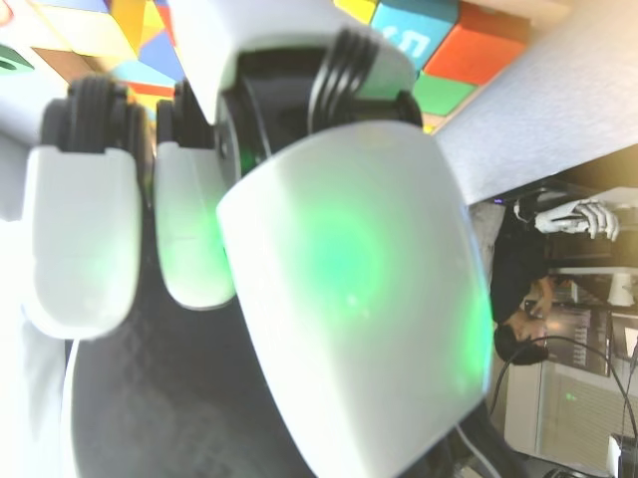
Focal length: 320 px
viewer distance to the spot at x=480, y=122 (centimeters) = 25.0
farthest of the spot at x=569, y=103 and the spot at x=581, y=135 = spot at x=581, y=135
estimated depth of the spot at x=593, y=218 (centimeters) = 90.8
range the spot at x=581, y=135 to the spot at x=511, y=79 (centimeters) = 11.2
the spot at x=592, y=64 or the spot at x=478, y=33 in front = spot at x=478, y=33
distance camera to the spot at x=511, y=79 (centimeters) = 19.1
